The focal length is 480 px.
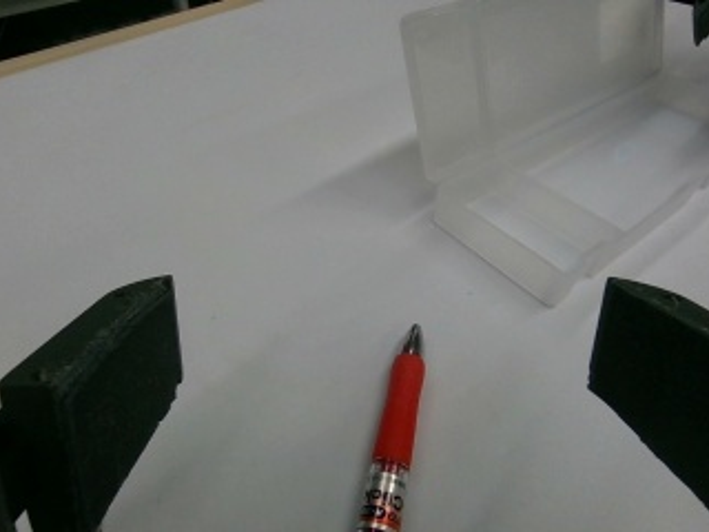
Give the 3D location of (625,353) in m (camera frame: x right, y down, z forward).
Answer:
(0.049, 0.016, 0.087)

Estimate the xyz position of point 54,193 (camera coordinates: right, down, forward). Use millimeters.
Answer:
(-160, -38, 251)

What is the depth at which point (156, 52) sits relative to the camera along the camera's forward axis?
1.232ft

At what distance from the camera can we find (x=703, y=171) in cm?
27.2

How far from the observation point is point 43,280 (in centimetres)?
20.8

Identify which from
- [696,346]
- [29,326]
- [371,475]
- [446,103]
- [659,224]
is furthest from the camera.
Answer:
[659,224]

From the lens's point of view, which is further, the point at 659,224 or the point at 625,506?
the point at 659,224

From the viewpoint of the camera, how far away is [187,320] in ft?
0.640

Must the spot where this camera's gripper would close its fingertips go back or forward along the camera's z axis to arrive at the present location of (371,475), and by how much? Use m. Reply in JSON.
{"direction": "forward", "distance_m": 0.031}

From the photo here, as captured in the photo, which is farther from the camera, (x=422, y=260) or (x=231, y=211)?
(x=231, y=211)

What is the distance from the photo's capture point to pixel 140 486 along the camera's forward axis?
14.9 cm

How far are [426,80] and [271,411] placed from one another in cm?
14.9

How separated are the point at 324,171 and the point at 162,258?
0.099 meters

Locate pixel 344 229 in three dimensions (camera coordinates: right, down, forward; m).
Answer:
(-0.005, -0.018, 0.234)

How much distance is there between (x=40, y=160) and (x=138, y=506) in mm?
218

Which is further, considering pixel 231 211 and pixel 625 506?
pixel 231 211

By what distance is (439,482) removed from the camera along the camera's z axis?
0.499ft

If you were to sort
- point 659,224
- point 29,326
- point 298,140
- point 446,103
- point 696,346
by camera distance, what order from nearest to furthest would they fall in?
point 696,346 → point 29,326 → point 446,103 → point 659,224 → point 298,140

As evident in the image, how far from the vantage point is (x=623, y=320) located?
0.087 metres

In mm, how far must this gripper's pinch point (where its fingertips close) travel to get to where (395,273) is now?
101

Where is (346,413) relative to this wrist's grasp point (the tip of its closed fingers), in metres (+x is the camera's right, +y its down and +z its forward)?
(-0.010, 0.044, 0.054)

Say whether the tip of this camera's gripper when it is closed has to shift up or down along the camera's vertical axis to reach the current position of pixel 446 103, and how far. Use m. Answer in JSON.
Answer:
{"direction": "up", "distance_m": 0.081}

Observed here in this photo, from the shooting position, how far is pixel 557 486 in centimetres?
15.2

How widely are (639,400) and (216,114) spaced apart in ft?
0.957

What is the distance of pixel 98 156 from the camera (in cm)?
27.5

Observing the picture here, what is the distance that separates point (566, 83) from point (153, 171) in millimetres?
235

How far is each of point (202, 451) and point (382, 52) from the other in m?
0.329
